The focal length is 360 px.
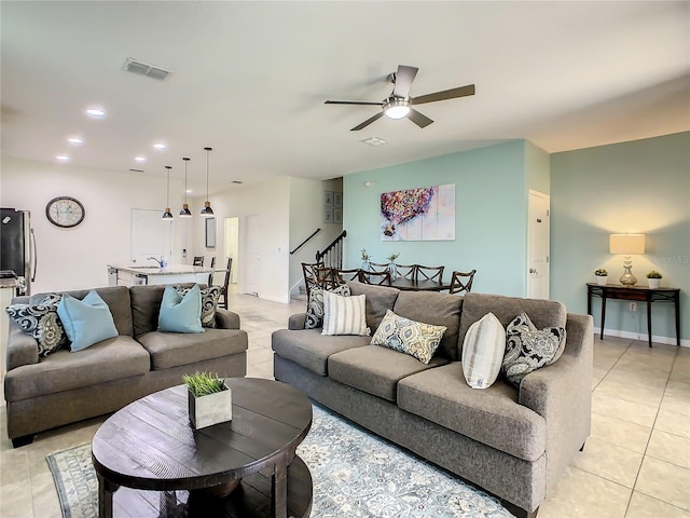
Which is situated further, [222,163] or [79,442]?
[222,163]

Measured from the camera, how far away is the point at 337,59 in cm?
285

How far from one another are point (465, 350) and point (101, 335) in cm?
273

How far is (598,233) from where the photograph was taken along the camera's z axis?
5.41 meters

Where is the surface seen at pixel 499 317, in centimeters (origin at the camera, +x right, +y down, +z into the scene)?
(102, 39, 238)

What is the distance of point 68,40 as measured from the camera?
2.62m

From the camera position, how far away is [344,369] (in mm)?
2486

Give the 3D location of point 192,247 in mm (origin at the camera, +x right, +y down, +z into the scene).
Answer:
(-4965, -368, 11750)

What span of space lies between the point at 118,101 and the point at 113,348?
259cm

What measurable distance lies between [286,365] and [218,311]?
1025 millimetres

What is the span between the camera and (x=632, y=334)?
16.9 ft

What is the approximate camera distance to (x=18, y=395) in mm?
2248

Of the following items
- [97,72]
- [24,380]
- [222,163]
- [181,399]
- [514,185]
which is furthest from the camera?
[222,163]

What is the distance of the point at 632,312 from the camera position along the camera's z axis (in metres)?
5.16

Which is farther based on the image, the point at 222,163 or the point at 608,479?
the point at 222,163

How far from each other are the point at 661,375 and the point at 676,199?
100 inches

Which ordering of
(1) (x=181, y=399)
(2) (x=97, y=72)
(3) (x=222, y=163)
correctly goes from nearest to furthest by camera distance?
(1) (x=181, y=399) → (2) (x=97, y=72) → (3) (x=222, y=163)

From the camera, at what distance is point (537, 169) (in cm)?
539

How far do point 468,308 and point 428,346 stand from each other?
1.34ft

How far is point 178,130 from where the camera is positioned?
15.3 feet

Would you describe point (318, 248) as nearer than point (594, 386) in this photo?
No

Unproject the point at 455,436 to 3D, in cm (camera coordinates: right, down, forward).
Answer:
(58, 94, 191)

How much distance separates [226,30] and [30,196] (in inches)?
255
